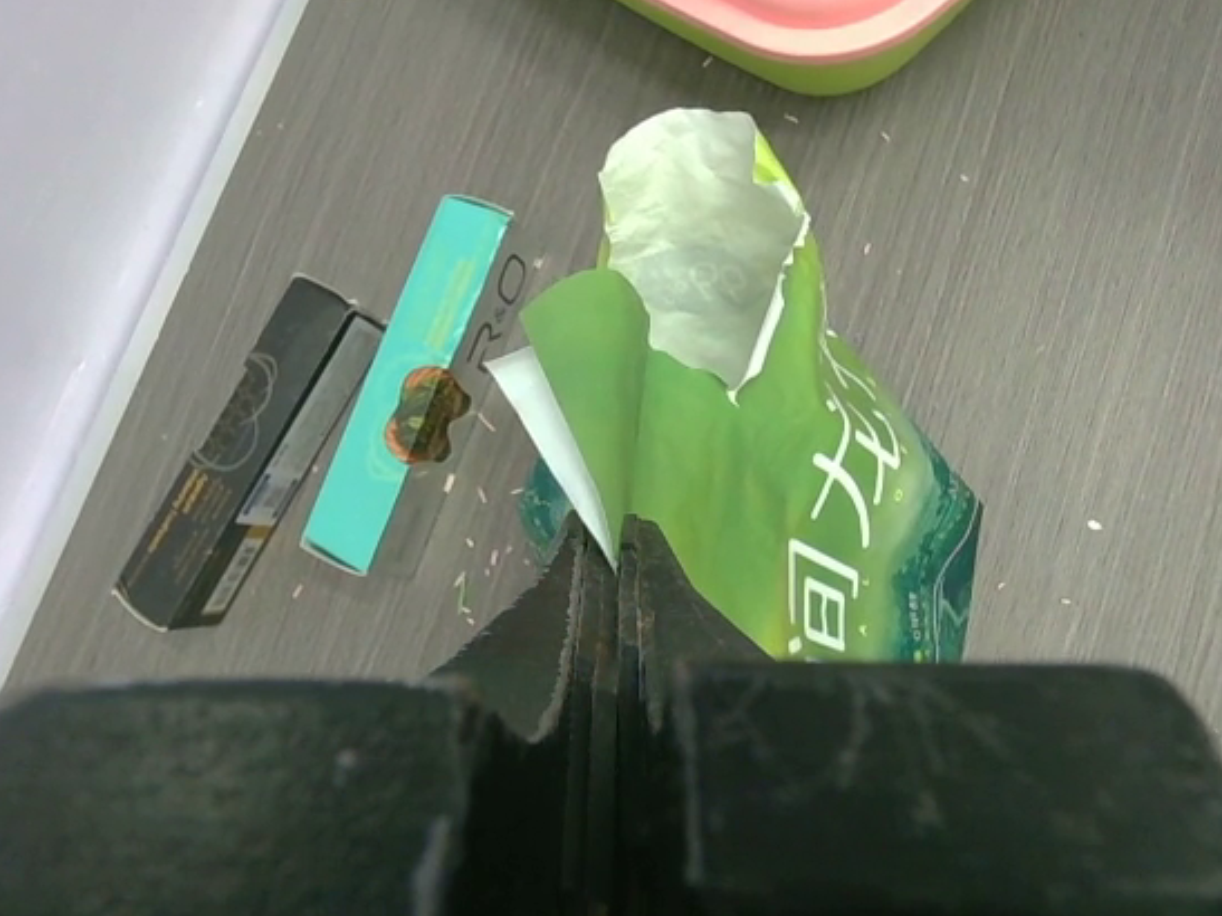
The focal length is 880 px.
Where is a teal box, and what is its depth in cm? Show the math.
Pixel: (412, 401)
Endpoints: (345, 567), (495, 208)
Size in pixels = sqrt((495 - 345)^2 + (567 - 208)^2) = 389 px
Physical size ≈ 18.6 cm
Depth = focal length * physical size / size in pixels = 880 * 18.6 / 389 = 42.1 cm
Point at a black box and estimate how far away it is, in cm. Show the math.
Pixel: (213, 523)
Endpoints: (153, 626), (343, 299)
Size in pixels = sqrt((343 - 153)^2 + (626 - 299)^2) = 378 px
Physical size ≈ 18.6 cm
Depth = focal length * physical size / size in pixels = 880 * 18.6 / 378 = 43.3 cm
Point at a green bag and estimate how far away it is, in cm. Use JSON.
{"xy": [689, 398], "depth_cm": 18.7}
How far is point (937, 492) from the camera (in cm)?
28.5
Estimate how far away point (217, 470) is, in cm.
43.7
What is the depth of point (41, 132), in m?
0.465
